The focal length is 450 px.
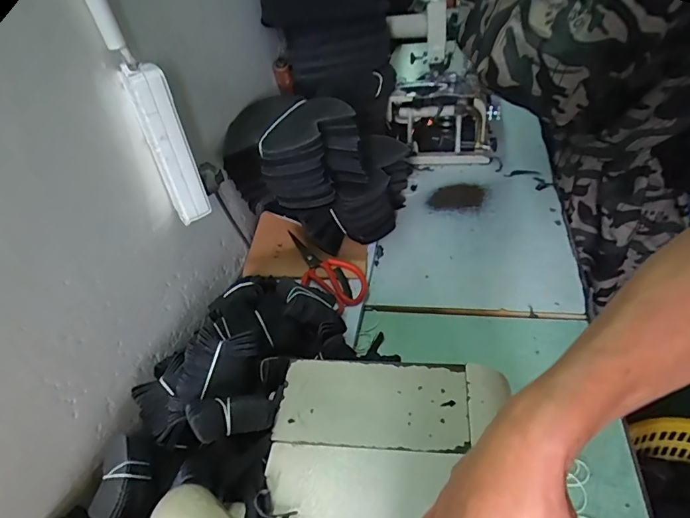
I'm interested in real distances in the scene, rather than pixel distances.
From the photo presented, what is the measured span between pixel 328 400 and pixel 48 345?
0.842 feet

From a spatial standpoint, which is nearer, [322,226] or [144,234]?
[144,234]

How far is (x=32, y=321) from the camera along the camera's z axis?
1.255 ft

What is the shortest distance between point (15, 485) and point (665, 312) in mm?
490

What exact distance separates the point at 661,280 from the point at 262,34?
0.767 m

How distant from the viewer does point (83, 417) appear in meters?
0.440

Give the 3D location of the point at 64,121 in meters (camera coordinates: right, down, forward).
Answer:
(-0.255, -0.125, 0.408)

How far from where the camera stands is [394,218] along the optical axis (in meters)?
0.810

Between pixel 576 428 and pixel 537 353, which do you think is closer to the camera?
pixel 576 428

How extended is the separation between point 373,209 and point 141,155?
1.223ft

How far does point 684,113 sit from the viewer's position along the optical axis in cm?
56.4

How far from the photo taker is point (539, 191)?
2.667 ft

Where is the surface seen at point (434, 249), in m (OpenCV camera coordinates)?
(0.149, -0.016, 0.748)

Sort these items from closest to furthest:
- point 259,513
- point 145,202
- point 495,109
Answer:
point 259,513 < point 145,202 < point 495,109

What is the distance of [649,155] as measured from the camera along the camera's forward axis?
670mm

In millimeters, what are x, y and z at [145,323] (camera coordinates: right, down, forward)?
(-233, 75, 526)

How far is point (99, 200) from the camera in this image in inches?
17.81

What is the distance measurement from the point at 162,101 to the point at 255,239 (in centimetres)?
36.4

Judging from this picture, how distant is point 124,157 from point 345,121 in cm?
31.1

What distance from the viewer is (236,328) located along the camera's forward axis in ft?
1.782

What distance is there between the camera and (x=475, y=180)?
2.926ft

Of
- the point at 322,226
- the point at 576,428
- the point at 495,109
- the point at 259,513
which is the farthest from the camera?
the point at 495,109

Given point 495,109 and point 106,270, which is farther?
point 495,109
